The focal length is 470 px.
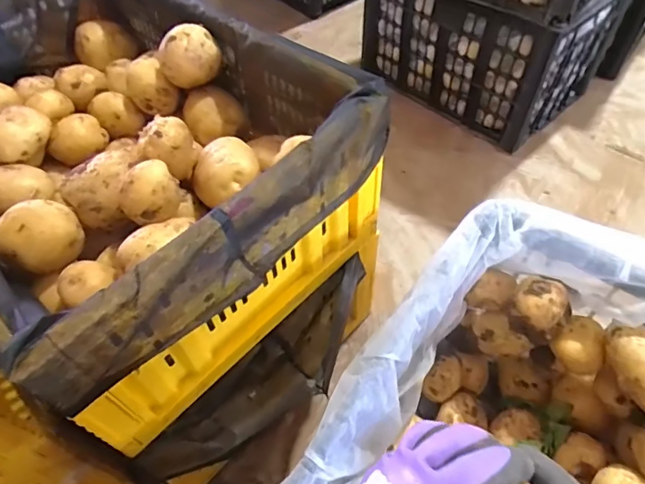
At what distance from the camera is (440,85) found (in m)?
1.069

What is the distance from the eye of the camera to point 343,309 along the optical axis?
554 mm

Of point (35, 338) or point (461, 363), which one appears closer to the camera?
point (35, 338)

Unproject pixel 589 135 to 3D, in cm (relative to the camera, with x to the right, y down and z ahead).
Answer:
(59.8, -24.0, 105.5)

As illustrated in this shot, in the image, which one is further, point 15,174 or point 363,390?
point 15,174

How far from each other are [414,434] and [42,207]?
402 mm

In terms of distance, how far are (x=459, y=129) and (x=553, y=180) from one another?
9.08 inches

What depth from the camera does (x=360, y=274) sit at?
58.1 centimetres

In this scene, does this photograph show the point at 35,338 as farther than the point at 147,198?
No

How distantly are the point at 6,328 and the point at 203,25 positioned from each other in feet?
1.386

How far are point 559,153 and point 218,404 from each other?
2.896ft

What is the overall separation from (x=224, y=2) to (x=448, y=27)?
2.689ft

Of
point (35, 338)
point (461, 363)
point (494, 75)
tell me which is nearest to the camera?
point (35, 338)

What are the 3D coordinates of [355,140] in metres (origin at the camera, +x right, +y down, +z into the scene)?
(0.033, -0.101, 0.470)

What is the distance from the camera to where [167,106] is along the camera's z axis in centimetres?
61.8

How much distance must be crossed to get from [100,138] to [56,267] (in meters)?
0.217

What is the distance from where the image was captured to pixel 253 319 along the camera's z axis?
20.87 inches

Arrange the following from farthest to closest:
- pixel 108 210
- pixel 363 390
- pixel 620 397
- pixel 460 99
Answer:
pixel 460 99 > pixel 620 397 > pixel 108 210 > pixel 363 390

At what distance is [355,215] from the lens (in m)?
0.571

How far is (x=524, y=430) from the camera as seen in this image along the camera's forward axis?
2.051ft

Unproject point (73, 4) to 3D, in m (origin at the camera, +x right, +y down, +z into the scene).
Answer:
(-0.389, -0.370, 0.733)

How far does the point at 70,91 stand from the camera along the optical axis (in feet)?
2.069

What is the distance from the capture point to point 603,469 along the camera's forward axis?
54.3 centimetres
